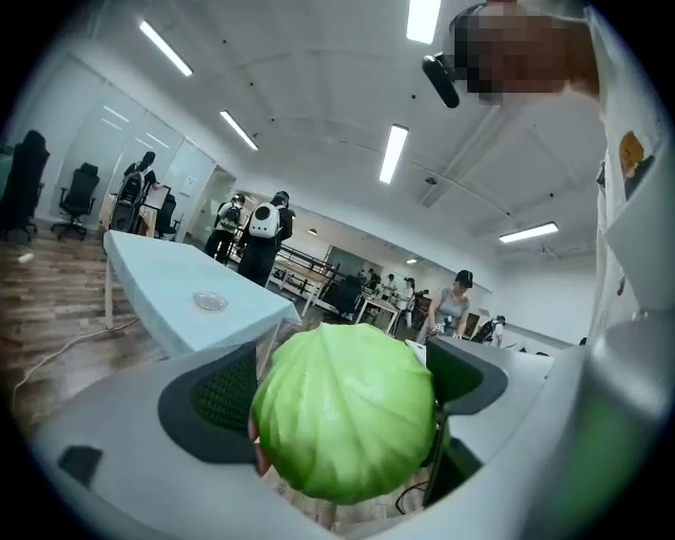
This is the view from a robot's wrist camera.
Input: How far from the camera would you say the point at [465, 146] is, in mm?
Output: 1660 millimeters
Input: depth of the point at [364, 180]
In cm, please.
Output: 377.9 centimeters
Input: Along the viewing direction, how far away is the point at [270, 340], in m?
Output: 1.073 meters
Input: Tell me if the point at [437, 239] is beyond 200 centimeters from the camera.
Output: Yes
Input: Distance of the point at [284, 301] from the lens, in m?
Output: 1.098 meters
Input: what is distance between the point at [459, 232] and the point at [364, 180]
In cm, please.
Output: 282.4 centimeters
